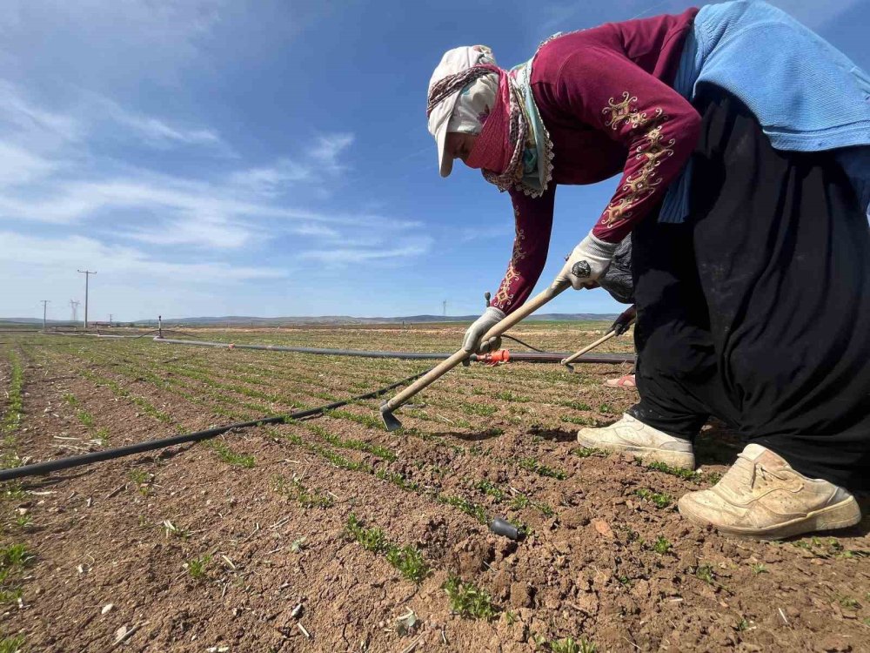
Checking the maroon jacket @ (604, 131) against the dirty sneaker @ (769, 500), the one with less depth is the dirty sneaker.
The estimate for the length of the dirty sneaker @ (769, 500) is 25.6 centimeters.
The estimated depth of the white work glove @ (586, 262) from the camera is 88.6 centimeters.
